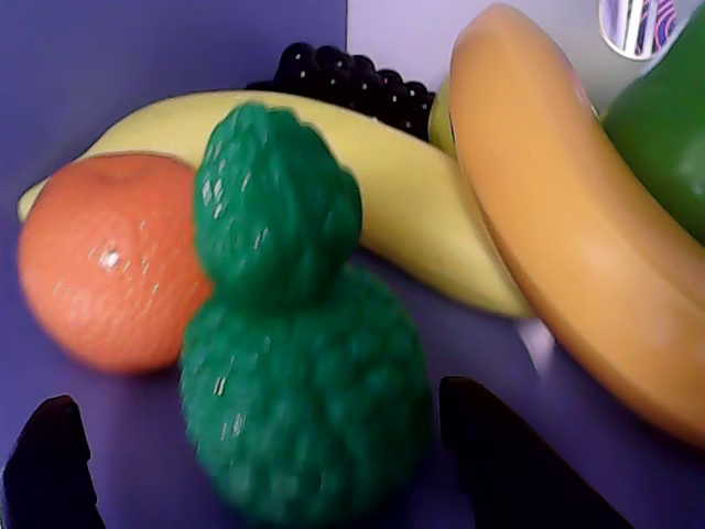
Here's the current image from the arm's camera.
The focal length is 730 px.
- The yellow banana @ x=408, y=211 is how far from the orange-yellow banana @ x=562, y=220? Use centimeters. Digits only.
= 4.7
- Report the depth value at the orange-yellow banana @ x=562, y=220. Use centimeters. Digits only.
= 14.5
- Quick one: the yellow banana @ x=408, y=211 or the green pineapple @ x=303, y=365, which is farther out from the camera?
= yellow banana
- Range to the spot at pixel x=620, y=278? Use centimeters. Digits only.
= 13.6
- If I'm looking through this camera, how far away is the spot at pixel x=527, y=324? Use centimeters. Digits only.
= 18.0
